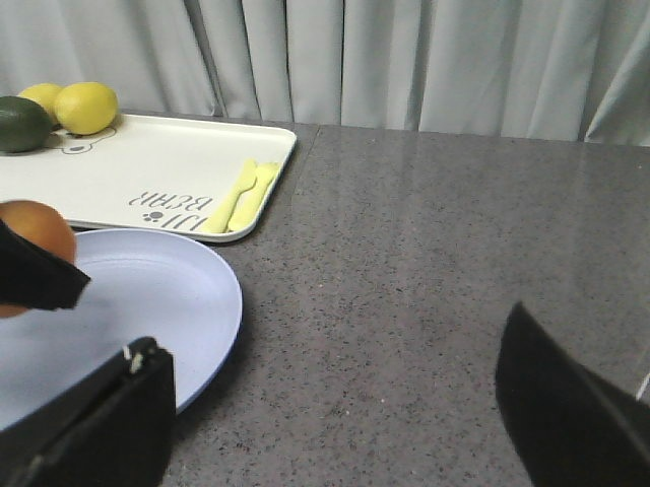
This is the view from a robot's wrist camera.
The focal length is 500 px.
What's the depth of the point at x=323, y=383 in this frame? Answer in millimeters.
About 346 mm
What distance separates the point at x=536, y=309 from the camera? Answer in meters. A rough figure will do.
About 0.41 m
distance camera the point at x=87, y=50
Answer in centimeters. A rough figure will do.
About 73 cm
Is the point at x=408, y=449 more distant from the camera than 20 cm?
Yep
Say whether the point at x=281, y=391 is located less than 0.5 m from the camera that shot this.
Yep
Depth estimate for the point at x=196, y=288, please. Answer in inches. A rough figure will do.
About 16 in
